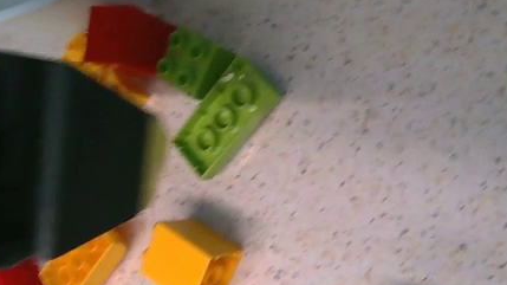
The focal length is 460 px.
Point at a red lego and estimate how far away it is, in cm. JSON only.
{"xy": [129, 37], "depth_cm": 24.5}
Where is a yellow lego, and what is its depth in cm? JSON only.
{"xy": [189, 260], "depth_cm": 23.5}
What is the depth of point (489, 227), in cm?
19.9
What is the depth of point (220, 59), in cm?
25.0
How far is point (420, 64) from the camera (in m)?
0.213
